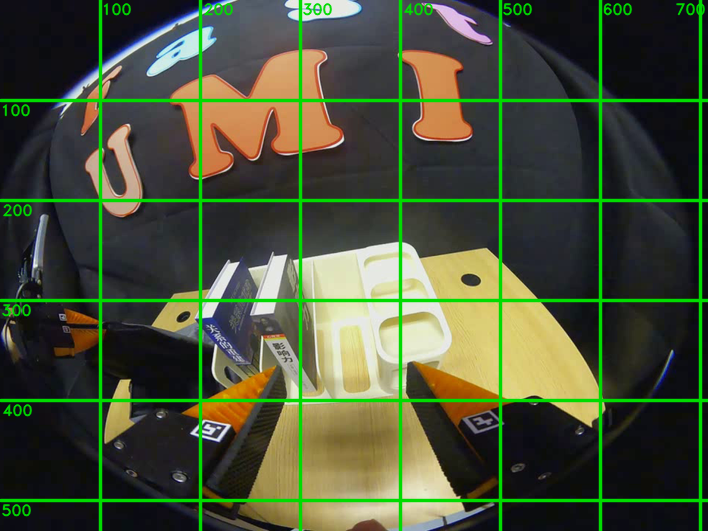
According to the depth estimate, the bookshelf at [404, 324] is 331 millimeters from the camera.
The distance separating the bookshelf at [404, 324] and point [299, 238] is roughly 388 millimeters.
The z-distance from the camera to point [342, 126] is 400 millimeters.
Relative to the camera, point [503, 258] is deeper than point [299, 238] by 123 millimeters.
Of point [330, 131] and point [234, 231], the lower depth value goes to point [330, 131].
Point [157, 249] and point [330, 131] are 597 millimeters apart.
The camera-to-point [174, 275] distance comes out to 604 millimeters.
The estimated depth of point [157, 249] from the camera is 521 millimeters.
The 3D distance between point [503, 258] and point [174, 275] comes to 1111 millimeters.
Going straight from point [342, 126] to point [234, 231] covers 393 millimeters.
